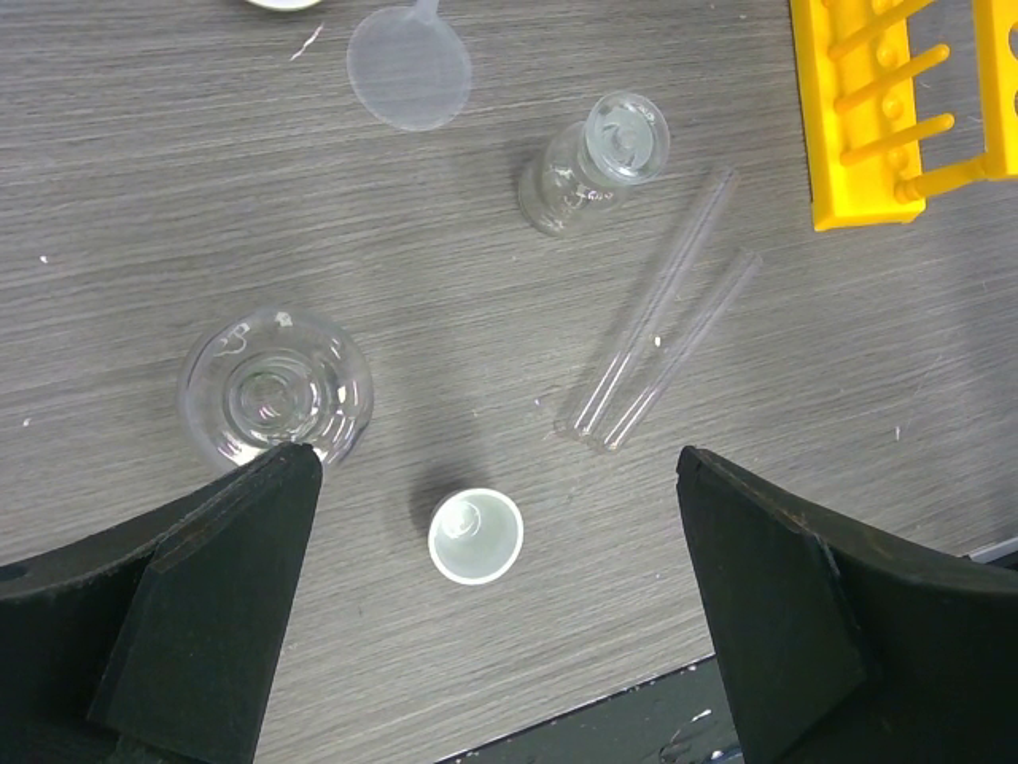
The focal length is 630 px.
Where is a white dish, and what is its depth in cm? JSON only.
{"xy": [476, 537], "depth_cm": 30.5}
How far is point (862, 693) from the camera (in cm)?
7.4
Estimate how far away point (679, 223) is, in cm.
36.3
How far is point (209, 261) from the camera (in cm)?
29.4
